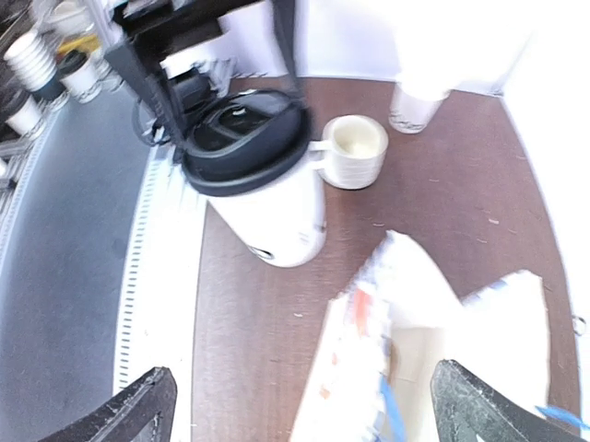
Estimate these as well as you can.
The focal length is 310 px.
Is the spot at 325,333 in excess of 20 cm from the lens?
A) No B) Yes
B)
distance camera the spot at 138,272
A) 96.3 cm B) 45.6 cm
B)
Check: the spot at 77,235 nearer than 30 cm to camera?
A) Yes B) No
B)
